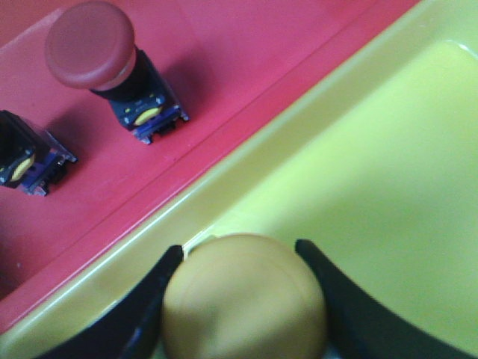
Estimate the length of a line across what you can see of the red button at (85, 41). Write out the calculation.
Real size ≈ 3.5 cm
Opposite edges: (60, 16), (118, 73)
Size in the image = √((118 - 60)² + (73 - 16)²) = 81 px
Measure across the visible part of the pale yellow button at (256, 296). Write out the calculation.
Real size ≈ 3.6 cm
Opposite edges: (164, 296), (322, 296)
Size in the image = 322 - 164 = 158 px
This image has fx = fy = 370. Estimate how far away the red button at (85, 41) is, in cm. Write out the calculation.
Distance from the camera = focal length · real size / size in the image = 370 · 3.5 / 81 = 16.0 cm
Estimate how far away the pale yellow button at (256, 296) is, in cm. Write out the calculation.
Distance from the camera = focal length · real size / size in the image = 370 · 3.6 / 158 = 8.4 cm
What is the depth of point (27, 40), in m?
0.255
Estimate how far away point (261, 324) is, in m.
0.079
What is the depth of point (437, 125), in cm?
20.0
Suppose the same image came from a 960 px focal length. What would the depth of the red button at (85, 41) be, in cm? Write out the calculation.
Distance from the camera = focal length · real size / size in the image = 960 · 3.5 / 81 = 41.5 cm
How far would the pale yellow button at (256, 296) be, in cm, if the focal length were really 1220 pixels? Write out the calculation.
Distance from the camera = focal length · real size / size in the image = 1220 · 3.6 / 158 = 27.8 cm
